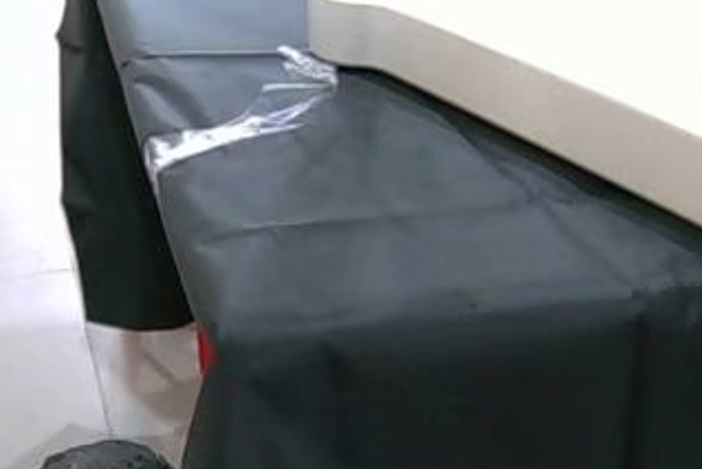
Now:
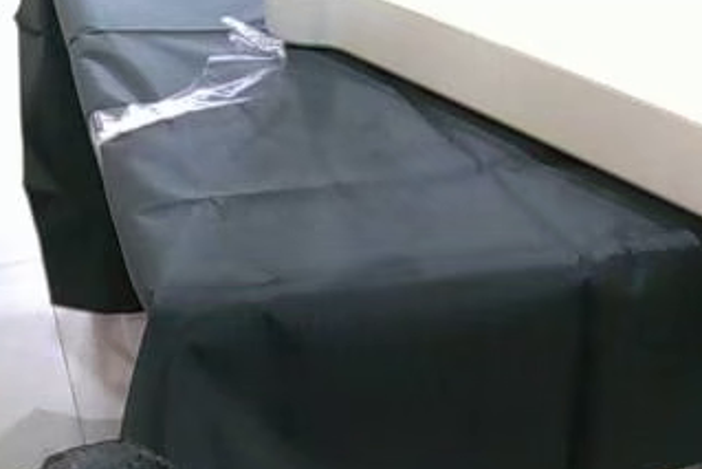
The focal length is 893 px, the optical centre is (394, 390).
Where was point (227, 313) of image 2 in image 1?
[289, 345]
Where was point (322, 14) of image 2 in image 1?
[367, 36]
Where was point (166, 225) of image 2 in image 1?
[225, 255]
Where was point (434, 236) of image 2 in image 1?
[488, 268]
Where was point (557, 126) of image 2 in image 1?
[606, 157]
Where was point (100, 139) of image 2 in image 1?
[156, 166]
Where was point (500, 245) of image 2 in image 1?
[554, 278]
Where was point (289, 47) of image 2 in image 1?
[339, 72]
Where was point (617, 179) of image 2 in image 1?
[666, 210]
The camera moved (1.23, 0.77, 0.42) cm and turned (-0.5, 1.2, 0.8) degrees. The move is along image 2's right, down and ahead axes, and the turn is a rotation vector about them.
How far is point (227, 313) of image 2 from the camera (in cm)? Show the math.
In image 1: (289, 345)
Lens distortion: small
Without the rotation = (289, 345) rotated by (0.5, -1.2, -0.8) degrees = (269, 339)
Disparity in x = 269 - 227 = 42 px
Pixels from centre = 269 - 394 = -125 px
Depth = (focal length * move right - pixels from centre * move ahead) / disparity = (893 * 1.23 - (-125) * 0.42) / 42 = (1098.39 - (-52.5)) / 42 = 1150.89 / 42 = 27.4 cm
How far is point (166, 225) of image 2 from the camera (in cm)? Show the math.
In image 1: (225, 255)
Lens distortion: small
Without the rotation = (225, 255) rotated by (0.5, -1.2, -0.8) degrees = (203, 249)
Disparity in x = 203 - 166 = 37 px
Pixels from centre = 203 - 394 = -191 px
Depth = (focal length * move right - pixels from centre * move ahead) / disparity = (893 * 1.23 - (-191) * 0.42) / 37 = (1098.39 - (-80.22)) / 37 = 1178.61 / 37 = 31.9 cm
